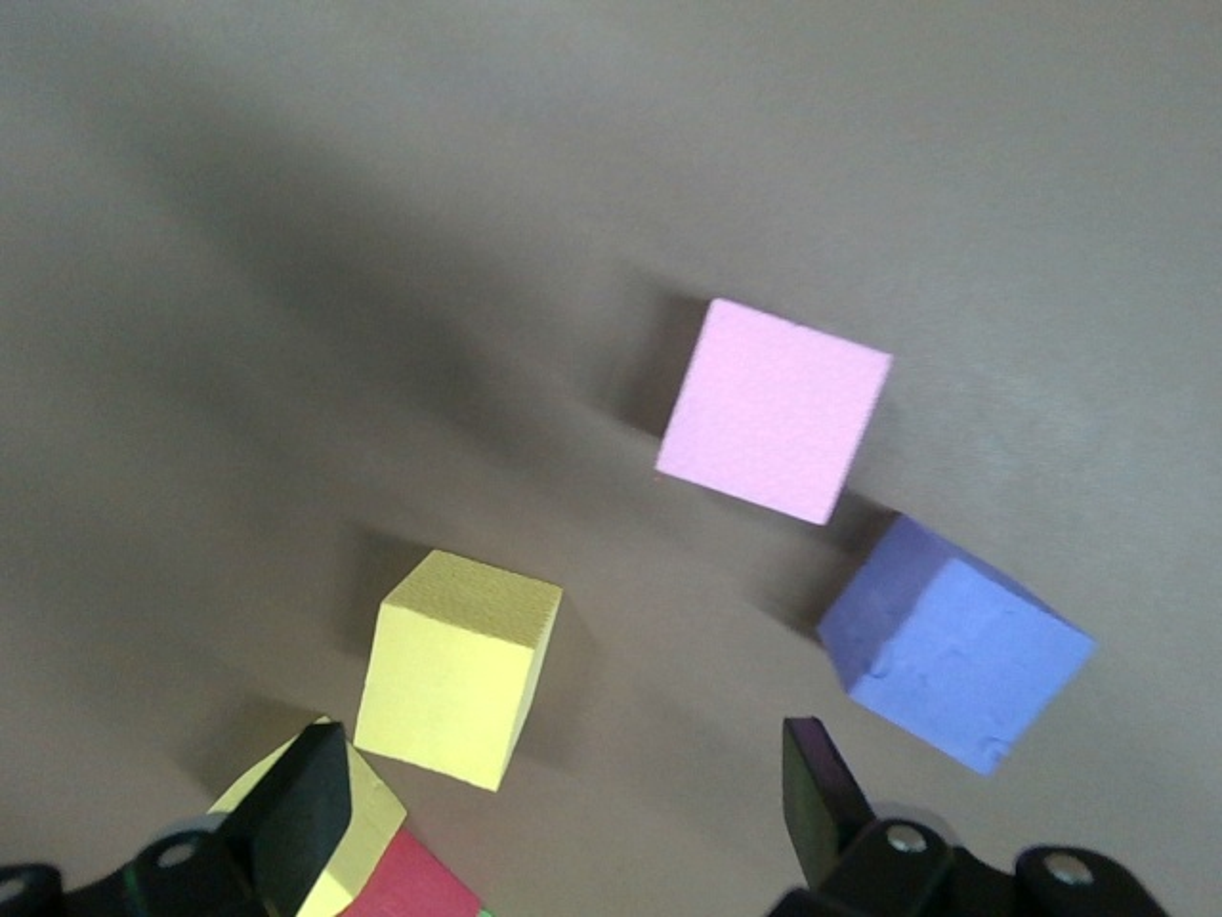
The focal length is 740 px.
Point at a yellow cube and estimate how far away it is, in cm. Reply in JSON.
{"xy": [459, 665], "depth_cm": 27.2}
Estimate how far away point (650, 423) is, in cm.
30.8
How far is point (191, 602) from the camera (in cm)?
34.8
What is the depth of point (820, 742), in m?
0.13
